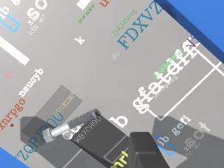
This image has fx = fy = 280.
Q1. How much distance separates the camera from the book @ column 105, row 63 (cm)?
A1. Approximately 16.0 centimetres.

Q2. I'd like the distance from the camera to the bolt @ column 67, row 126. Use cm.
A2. Approximately 16.5 centimetres.

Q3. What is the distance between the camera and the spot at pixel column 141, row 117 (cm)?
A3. Approximately 17.3 centimetres.

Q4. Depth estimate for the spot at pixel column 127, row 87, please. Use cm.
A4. Approximately 16.5 centimetres.

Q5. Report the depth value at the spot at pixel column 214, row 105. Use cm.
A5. Approximately 17.3 centimetres.

